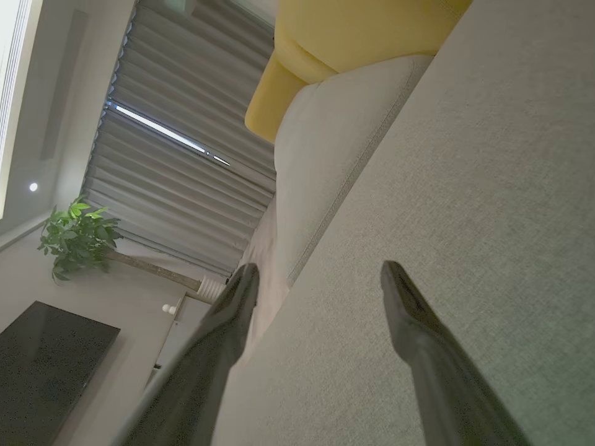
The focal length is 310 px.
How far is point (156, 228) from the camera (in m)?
3.89
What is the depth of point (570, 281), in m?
0.13
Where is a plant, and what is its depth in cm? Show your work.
Position in the image: (80, 234)
Edges: (71, 203), (86, 267)
Span in the image = √((86 - 71)² + (267 - 203)²) = 66 px
Actual span ≈ 66.3 cm
Distance = focal length · actual span / span in the image = 310 · 66.3 / 66 = 311.4 cm
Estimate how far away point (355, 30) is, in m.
0.72
